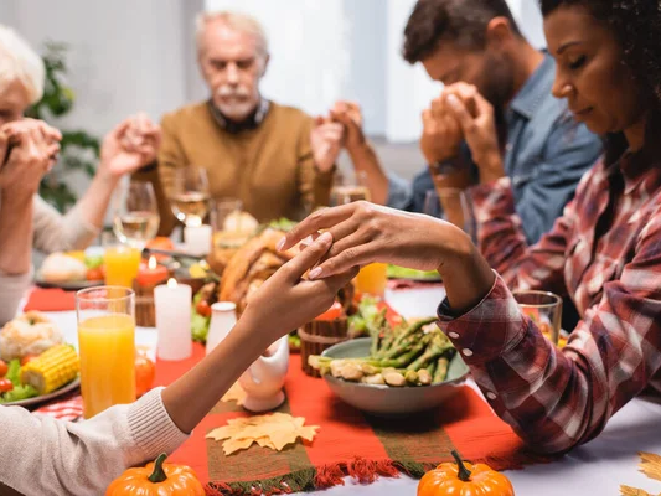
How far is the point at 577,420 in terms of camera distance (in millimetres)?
1022

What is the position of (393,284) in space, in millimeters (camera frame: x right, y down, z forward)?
(185, 107, 2097)

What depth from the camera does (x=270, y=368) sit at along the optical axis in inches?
46.7

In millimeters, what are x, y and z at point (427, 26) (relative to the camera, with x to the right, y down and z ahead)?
(334, -764, 2470)

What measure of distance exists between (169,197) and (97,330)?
1.97m

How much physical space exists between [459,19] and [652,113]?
1.34 m

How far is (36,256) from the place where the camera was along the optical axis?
419 centimetres

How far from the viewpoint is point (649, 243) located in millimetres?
1087

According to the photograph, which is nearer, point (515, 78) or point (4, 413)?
point (4, 413)

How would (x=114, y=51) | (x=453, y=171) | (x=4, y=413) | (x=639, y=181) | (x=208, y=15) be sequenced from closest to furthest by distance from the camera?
1. (x=4, y=413)
2. (x=639, y=181)
3. (x=453, y=171)
4. (x=208, y=15)
5. (x=114, y=51)

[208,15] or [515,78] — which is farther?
[208,15]

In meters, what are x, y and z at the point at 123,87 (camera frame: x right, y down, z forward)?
(-1.34, -1.04, 4.60)

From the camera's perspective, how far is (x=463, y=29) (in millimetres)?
2462

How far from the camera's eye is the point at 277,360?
1.21 m

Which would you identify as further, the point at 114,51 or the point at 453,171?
the point at 114,51

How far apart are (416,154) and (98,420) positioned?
369 cm

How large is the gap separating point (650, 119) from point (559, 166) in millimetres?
1060

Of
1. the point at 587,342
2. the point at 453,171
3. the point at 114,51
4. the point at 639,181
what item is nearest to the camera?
the point at 587,342

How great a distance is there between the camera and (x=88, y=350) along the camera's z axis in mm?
1197

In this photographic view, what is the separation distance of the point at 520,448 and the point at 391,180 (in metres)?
2.14

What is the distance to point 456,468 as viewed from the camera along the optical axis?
0.86 m

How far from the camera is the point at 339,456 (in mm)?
1036

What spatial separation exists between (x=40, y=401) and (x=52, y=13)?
3.99 m
